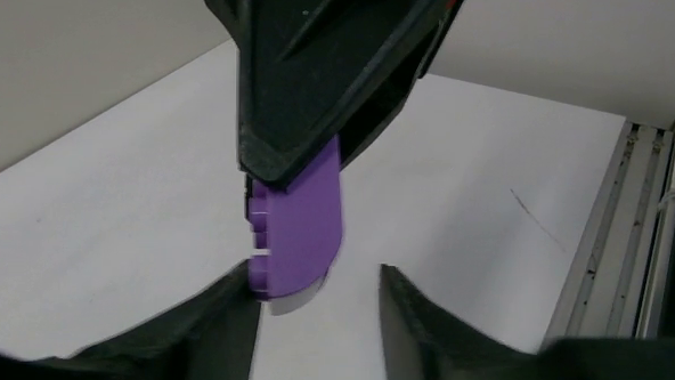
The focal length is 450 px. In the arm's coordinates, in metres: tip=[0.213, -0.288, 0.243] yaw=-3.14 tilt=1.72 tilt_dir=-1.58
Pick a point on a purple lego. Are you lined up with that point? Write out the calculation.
Purple lego: pixel (297, 224)
Where the gripper would land if it went straight down: (318, 275)
Error right in the picture ~ -0.001 m
Error up in the picture ~ -0.014 m, after correcting for the viewing angle (in raw pixels, the point is above the landing spot)
Picture right, in the arm's axes = (cos(yaw), sin(yaw)) = (cos(-3.14), sin(-3.14)) = (-1.000, -0.002)
Picture up, in the arm's axes = (-sin(yaw), cos(yaw)) = (0.002, -1.000)
Move = error right * picture right + error up * picture up = -0.001 * (-1.000, -0.002) + (-0.014) * (0.002, -1.000) = (0.001, 0.014) m
Target = tip + move = (0.213, -0.288) + (0.001, 0.014) = (0.214, -0.274) m
Distance to move = sqrt(0.001**2 + 0.014**2) = 0.014 m
Lined up (within 0.02 m)? 0.014 < 0.02, so yes
